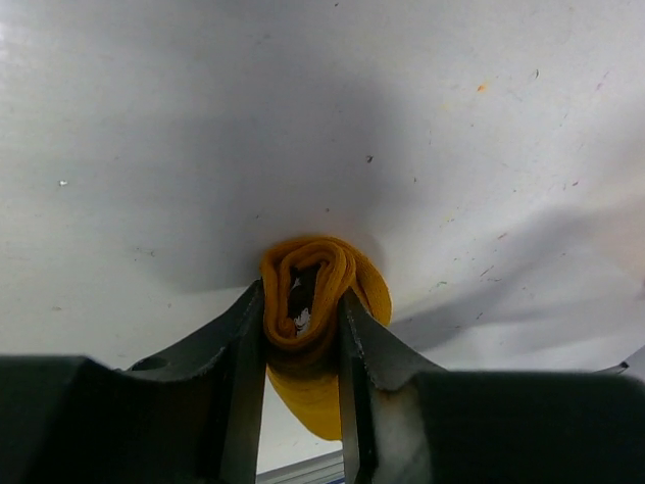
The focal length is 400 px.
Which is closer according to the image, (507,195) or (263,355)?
(263,355)

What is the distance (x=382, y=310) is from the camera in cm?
16.7

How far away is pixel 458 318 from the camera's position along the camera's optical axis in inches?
9.82

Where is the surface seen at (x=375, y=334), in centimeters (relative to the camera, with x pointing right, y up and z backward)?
(1.3, -2.2, -9.5)

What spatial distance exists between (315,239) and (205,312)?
0.052 m

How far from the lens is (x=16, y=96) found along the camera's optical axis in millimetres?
83

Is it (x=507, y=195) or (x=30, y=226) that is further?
(x=507, y=195)

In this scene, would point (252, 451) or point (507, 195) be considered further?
point (507, 195)

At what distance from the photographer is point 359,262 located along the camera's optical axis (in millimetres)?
155

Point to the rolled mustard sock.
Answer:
(358, 287)

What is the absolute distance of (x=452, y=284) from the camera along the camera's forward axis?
0.215 m

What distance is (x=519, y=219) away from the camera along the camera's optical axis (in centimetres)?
19.5

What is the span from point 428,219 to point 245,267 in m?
0.078

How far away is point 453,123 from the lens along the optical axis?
5.32 inches

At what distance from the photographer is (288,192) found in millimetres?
129

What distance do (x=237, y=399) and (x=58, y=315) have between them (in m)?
0.082

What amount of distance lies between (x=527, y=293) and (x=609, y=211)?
7.0 cm

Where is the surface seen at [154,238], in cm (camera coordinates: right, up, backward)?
(-5.1, 0.1, -12.1)
